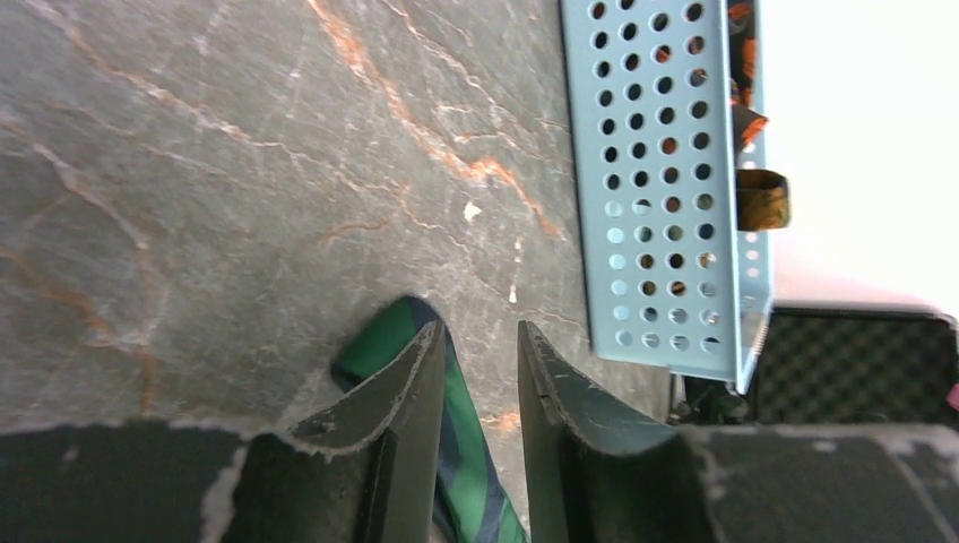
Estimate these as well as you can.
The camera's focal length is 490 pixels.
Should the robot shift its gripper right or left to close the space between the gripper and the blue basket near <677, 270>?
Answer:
right
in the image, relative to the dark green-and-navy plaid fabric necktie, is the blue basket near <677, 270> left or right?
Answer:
right
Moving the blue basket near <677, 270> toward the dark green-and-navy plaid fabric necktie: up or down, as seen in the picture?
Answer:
down
